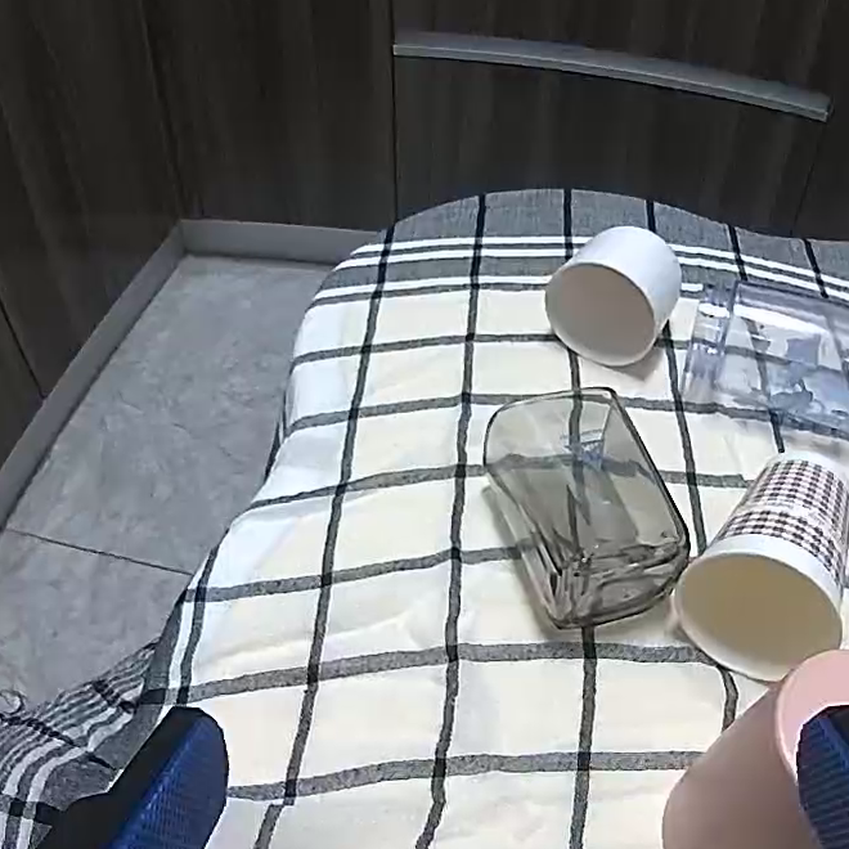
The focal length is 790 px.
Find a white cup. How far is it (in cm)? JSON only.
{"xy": [611, 296], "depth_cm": 42.2}
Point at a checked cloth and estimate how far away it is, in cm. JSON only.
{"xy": [470, 786], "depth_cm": 30.0}
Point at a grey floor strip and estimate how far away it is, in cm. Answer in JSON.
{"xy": [59, 529], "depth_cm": 93.8}
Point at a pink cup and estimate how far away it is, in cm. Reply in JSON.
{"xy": [759, 827], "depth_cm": 22.4}
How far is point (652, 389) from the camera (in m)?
0.449
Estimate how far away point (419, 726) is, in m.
0.314
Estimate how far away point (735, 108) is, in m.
0.932
